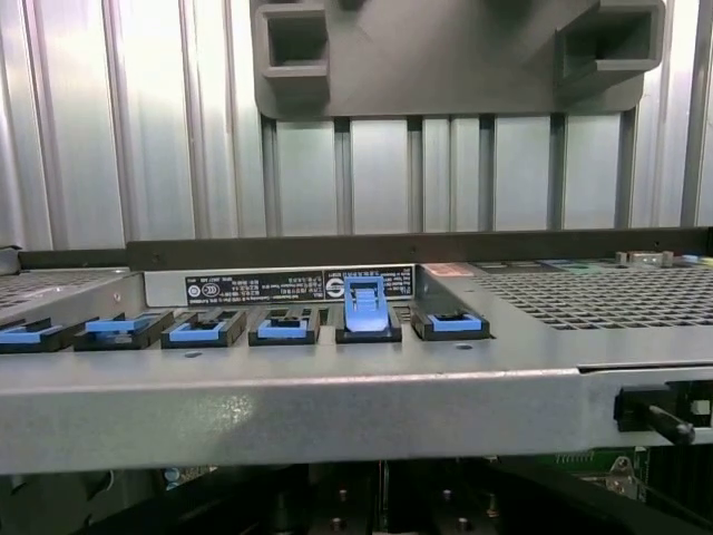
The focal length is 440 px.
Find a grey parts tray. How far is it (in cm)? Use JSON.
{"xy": [447, 50], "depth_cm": 22.9}
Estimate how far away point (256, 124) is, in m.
0.235
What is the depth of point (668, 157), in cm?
24.6
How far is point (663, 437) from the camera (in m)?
0.085
